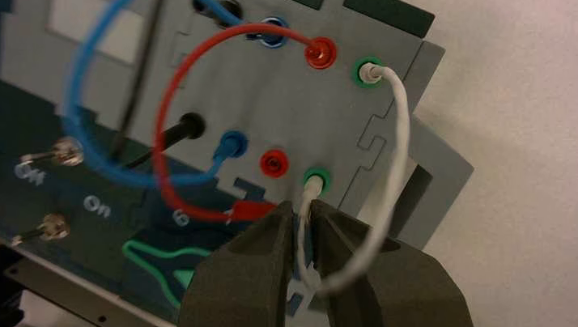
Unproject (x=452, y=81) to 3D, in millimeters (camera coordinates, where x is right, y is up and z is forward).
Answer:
(104, 53, 219)

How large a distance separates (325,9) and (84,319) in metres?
0.489

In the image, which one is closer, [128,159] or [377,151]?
[377,151]

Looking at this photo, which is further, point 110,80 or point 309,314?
point 309,314

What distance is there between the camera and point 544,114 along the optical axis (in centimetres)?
21.6

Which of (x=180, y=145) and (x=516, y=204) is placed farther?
(x=516, y=204)

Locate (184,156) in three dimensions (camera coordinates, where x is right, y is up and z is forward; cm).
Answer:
(-5.3, 0.4, 17.2)

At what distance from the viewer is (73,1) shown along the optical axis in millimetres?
157

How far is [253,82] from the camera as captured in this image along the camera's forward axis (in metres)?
0.154

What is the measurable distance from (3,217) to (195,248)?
0.457 feet

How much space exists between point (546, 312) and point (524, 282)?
32mm

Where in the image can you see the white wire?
[401, 138]

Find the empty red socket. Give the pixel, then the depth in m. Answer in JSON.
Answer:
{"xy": [273, 163], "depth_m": 0.163}

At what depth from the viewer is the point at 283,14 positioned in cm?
14.2

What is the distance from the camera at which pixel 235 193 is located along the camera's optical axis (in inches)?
6.86

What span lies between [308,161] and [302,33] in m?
0.057

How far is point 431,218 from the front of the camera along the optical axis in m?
0.160

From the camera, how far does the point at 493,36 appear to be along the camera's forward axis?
207 mm

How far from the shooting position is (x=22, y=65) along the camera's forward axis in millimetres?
173
